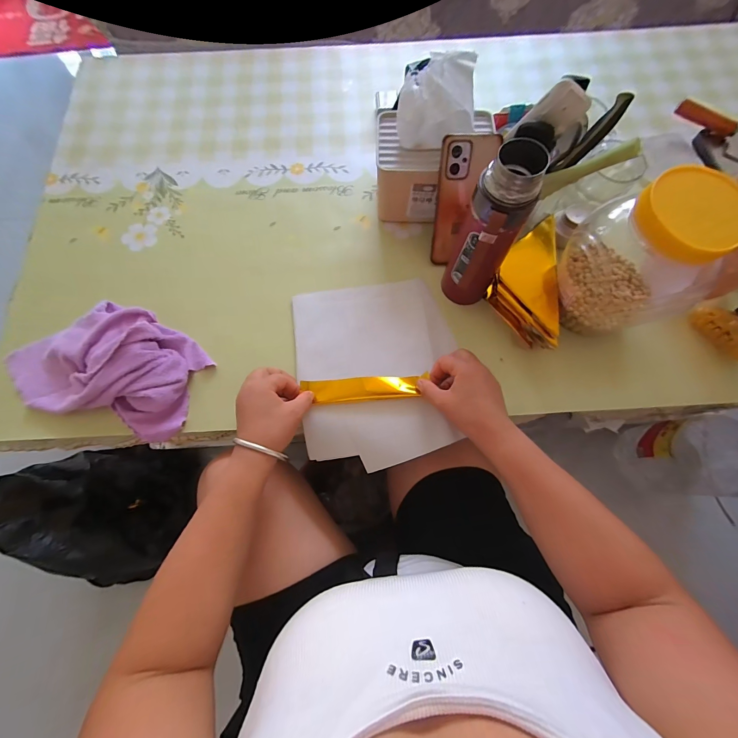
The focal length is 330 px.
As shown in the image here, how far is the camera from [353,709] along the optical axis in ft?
0.665

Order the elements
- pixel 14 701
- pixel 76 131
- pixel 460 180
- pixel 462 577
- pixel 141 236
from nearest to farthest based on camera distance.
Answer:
pixel 462 577 → pixel 460 180 → pixel 141 236 → pixel 76 131 → pixel 14 701

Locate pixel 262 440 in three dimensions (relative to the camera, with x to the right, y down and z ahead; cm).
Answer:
(-11.6, 7.8, 35.9)

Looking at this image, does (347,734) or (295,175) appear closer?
(347,734)

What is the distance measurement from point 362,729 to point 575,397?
441 millimetres

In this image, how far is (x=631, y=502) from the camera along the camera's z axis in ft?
2.997

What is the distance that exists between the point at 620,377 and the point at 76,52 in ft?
8.125

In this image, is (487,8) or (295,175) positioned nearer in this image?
(295,175)

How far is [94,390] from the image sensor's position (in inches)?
16.58

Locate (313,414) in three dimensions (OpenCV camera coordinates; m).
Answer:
(-0.074, 0.061, 0.441)

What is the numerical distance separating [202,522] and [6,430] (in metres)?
0.358

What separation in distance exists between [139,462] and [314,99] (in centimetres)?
84.9

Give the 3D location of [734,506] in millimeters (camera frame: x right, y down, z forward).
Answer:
(951, 359, 858)

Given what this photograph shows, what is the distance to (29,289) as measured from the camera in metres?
0.508

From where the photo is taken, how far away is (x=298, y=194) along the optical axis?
563 mm

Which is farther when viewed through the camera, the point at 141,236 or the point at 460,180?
the point at 141,236

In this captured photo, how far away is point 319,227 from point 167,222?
254mm

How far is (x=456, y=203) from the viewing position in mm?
453

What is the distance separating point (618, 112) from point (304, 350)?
0.488 m

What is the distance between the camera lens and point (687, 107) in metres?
0.548

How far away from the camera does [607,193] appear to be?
46.9 cm

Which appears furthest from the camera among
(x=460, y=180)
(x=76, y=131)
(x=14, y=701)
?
(x=14, y=701)

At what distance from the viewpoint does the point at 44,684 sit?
0.879 metres
